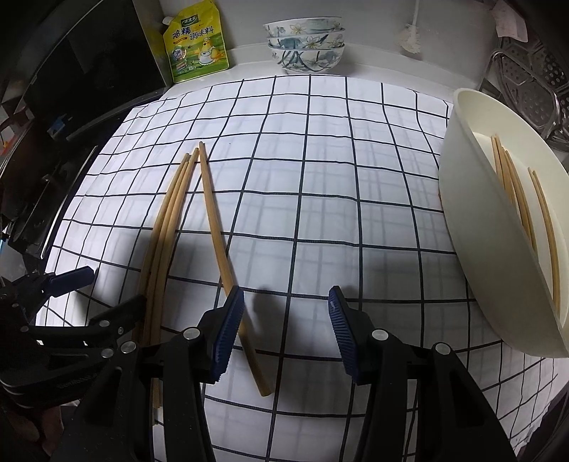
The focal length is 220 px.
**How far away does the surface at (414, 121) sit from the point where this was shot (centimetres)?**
Maybe 21.0 centimetres.

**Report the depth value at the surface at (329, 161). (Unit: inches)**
Approximately 7.3 inches.

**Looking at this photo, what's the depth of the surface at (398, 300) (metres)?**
The camera is 0.132 metres from the surface at (398, 300).

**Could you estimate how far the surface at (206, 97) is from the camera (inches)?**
Around 9.8 inches.

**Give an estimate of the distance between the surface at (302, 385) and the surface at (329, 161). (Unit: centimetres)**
approx 17.8 centimetres

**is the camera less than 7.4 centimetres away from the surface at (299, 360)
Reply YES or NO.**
NO

